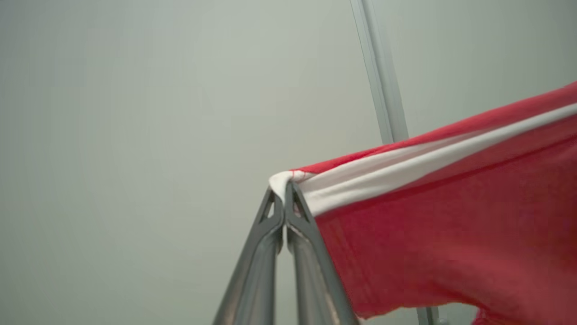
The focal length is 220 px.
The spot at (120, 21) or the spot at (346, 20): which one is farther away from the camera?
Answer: The spot at (346, 20)
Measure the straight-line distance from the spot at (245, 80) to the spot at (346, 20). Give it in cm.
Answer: 26.4 centimeters
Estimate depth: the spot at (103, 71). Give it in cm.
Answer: 41.6 centimeters
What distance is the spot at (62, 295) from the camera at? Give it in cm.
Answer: 42.4 centimeters
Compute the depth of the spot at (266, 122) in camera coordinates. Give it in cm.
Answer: 47.3 centimeters
